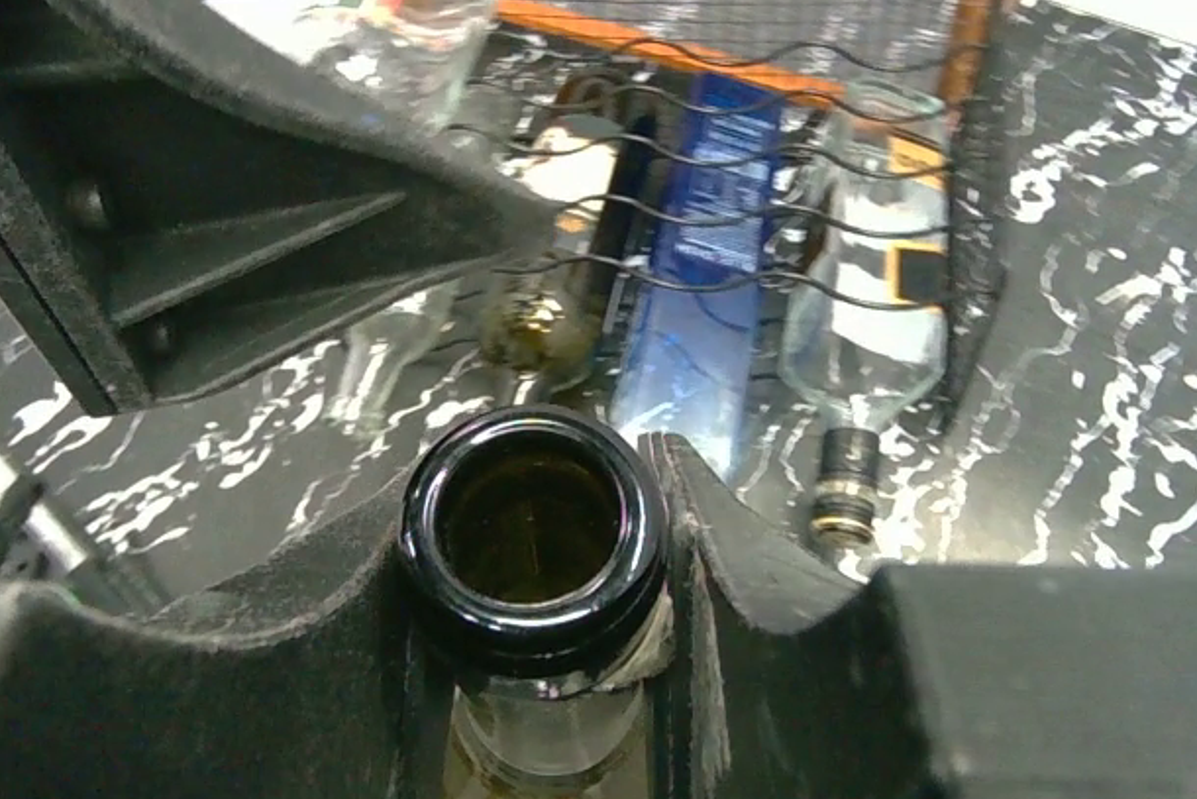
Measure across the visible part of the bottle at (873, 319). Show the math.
Real size ≈ 8.2 cm
Edge pixels: (787, 306), (946, 331)
Size in the image = √((946 − 787)² + (331 − 306)²) = 161 px
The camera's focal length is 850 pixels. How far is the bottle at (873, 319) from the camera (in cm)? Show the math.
Distance from the camera = focal length × real size / size in the image = 850 × 8.2 / 161 = 43.3 cm
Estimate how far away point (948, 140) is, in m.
0.52
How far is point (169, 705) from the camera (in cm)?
4.7
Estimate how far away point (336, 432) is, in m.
0.52
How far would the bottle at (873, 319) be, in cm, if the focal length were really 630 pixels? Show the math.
Distance from the camera = focal length × real size / size in the image = 630 × 8.2 / 161 = 32.1 cm
